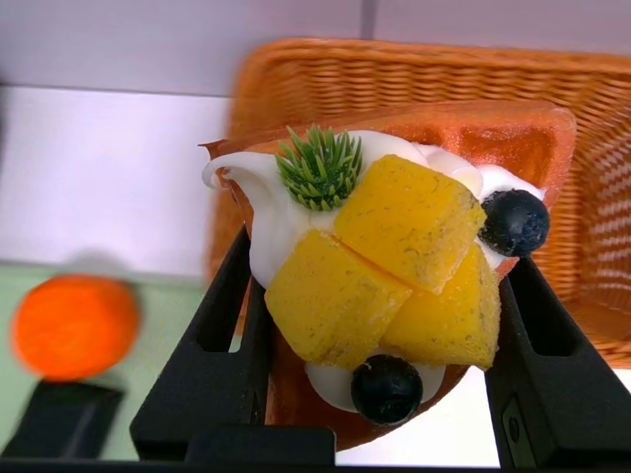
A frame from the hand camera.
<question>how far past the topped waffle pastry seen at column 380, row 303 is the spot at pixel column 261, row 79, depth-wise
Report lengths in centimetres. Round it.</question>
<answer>~22 cm</answer>
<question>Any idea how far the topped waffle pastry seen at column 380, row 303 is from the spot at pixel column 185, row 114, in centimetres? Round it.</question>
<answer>~36 cm</answer>
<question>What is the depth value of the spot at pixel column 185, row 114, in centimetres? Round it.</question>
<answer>~39 cm</answer>
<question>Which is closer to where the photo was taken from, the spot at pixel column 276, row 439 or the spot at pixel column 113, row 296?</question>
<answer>the spot at pixel column 276, row 439</answer>
